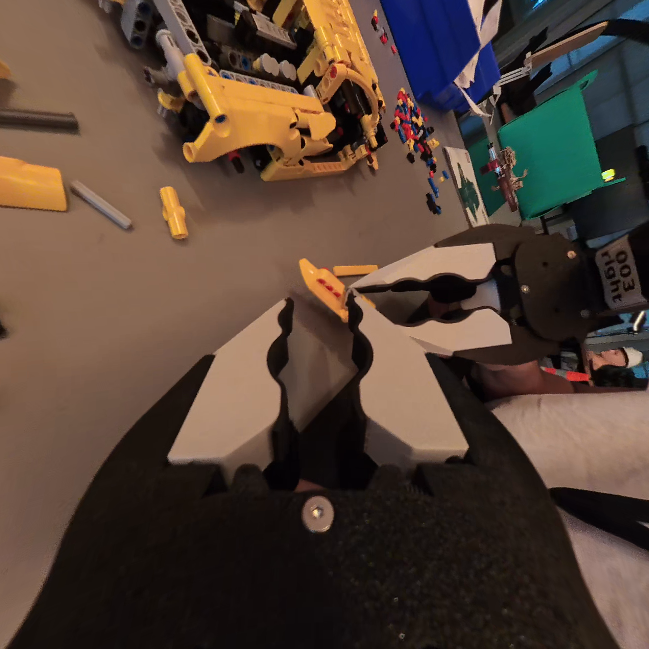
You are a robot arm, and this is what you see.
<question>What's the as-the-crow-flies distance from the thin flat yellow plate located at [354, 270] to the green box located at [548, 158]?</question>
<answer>around 136cm</answer>
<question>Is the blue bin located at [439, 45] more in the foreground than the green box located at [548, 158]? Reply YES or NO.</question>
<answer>YES</answer>
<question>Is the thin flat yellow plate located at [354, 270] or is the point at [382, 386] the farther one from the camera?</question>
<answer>the thin flat yellow plate located at [354, 270]</answer>
